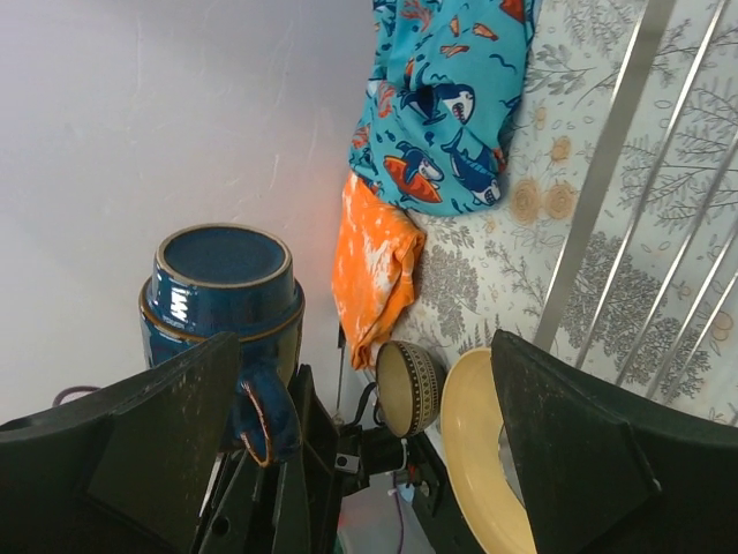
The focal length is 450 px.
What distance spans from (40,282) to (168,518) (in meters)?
0.752

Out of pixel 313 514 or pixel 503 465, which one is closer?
pixel 313 514

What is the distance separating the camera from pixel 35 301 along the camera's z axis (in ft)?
2.289

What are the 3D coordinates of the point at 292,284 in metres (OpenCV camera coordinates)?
(-0.031, 0.001, 0.180)

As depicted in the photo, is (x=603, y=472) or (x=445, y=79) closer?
(x=603, y=472)

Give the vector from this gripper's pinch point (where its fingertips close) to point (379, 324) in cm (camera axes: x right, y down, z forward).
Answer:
(1.6, 4.0, 47.8)

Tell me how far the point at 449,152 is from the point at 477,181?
0.037 metres

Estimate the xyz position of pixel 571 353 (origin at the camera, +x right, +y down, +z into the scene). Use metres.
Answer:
(0.156, 0.055, 0.347)

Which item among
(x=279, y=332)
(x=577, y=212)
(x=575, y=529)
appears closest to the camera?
(x=575, y=529)

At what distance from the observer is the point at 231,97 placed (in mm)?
650

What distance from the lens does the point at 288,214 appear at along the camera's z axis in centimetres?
76.2

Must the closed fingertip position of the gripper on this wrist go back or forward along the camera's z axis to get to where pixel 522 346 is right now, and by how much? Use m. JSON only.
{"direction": "back", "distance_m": 0.026}

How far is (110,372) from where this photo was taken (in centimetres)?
79.5

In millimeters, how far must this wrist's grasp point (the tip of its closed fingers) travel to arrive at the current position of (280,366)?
48

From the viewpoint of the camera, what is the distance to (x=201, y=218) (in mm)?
720

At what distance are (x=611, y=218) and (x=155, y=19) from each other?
599 millimetres

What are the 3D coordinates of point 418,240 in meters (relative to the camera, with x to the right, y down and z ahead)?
(0.059, -0.051, 0.555)

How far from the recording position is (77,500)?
2.62 inches

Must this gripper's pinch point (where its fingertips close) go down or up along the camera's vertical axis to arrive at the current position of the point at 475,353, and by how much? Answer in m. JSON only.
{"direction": "down", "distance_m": 0.048}

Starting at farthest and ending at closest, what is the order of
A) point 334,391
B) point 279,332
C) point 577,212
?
point 334,391
point 577,212
point 279,332

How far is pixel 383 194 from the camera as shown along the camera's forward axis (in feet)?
1.903

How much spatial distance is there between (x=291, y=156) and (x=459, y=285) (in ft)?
1.231

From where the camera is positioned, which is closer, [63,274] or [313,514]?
[313,514]

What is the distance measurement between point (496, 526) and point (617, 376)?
0.693ft

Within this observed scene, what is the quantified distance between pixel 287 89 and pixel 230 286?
1.944ft

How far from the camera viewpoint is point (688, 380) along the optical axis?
0.262m

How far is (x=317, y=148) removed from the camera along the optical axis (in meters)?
0.724
